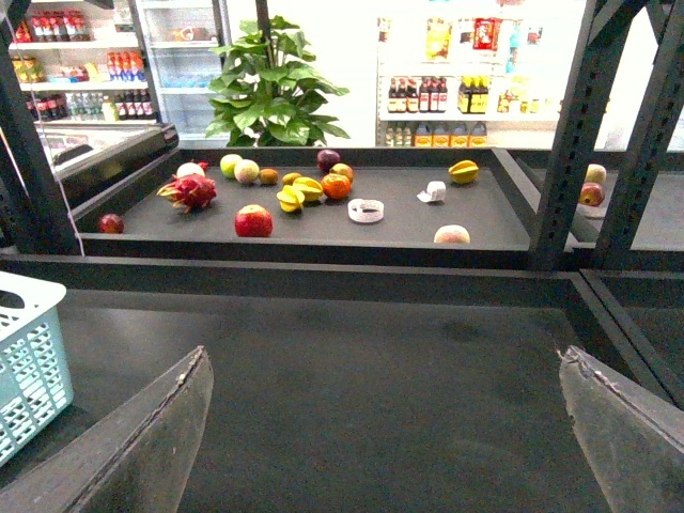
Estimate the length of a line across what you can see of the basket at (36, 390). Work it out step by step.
Actual span ≈ 20.9 cm
Edge pixels: (36, 279), (36, 434)
Span in the image = 434 − 279 = 155 px
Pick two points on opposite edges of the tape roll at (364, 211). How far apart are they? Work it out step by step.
Actual span ≈ 9.4 cm
Edge pixels: (348, 211), (383, 211)
Span in the image = 383 − 348 = 35 px
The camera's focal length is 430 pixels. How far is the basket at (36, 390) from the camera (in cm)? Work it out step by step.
Depth = focal length × actual span / span in the image = 430 × 20.9 / 155 = 58.0 cm
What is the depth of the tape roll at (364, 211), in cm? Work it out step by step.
Depth = focal length × actual span / span in the image = 430 × 9.4 / 35 = 115.5 cm
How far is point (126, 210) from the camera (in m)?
1.263
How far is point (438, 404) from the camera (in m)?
0.623
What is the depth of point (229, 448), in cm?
56.5
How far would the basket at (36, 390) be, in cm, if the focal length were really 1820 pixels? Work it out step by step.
Depth = focal length × actual span / span in the image = 1820 × 20.9 / 155 = 245.4 cm
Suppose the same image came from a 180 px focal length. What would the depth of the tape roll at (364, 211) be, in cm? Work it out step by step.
Depth = focal length × actual span / span in the image = 180 × 9.4 / 35 = 48.3 cm
